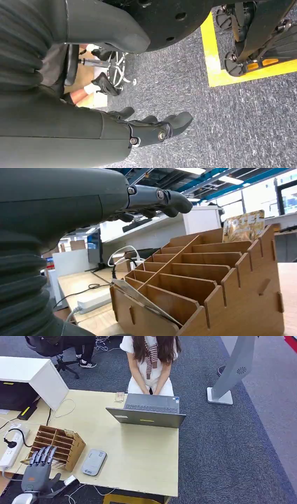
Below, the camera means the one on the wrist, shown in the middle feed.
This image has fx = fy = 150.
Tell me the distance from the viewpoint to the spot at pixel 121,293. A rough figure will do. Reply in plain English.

In camera coordinates, the spot at pixel 121,293 has a depth of 23 cm.

